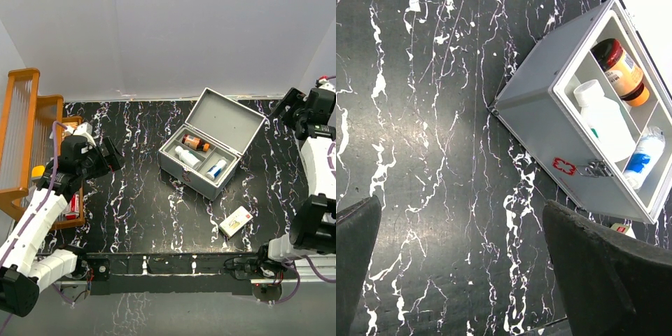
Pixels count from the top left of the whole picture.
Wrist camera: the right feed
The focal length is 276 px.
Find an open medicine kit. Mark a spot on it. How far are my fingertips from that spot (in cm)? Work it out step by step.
Where the fingertips would meet: at (460, 204), depth ≈ 14.9 cm
Open medicine kit: at (580, 147), depth ≈ 32.0 cm
Forward = object depth - fingertip depth = 32.0 - 14.9 = 17.1 cm
Right of the fingertips ≈ 13.9 cm
Down from the fingertips ≈ -4.5 cm
Distance = √(forward² + right² + down²) = √(17.1² + 13.9² + (-4.5)²) = 22.5 cm
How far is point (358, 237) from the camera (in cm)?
12.1
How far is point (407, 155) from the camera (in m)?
0.324
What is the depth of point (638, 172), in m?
0.368
